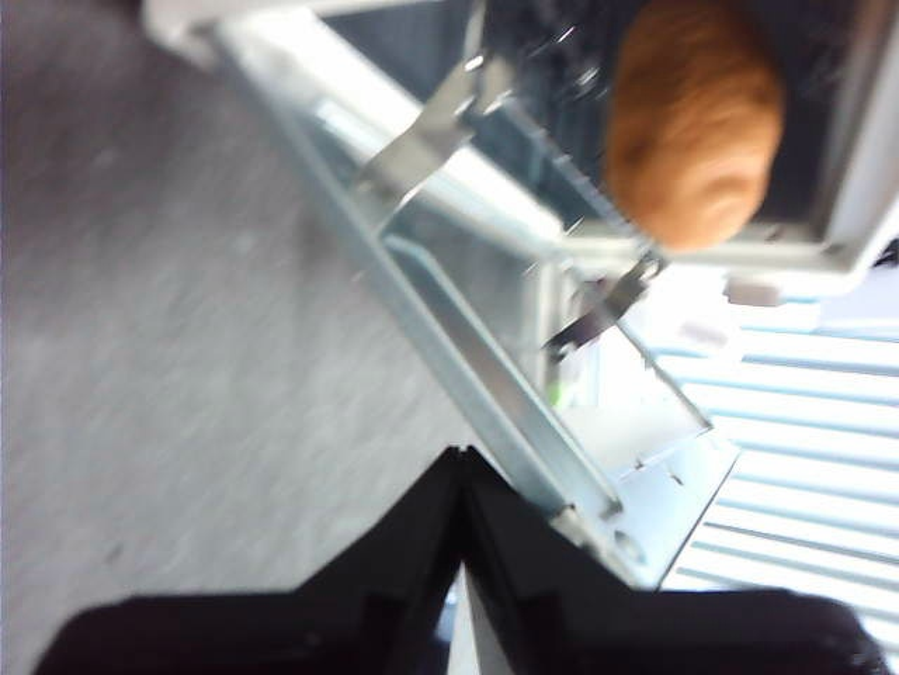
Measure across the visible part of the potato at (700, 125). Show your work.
True size ~ 5.9 cm
Edge pixels: (609, 116), (781, 134)
Apparent size = sqrt((781 - 609)**2 + (134 - 116)**2) = 173 px
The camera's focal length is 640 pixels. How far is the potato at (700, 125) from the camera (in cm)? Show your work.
Distance = focal length * true size / apparent size = 640 * 5.9 / 173 = 21.8 cm
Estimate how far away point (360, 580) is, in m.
0.081
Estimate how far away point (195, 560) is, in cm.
22.4
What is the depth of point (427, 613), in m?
0.087
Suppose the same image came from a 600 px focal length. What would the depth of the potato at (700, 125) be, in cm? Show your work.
Distance = focal length * true size / apparent size = 600 * 5.9 / 173 = 20.5 cm
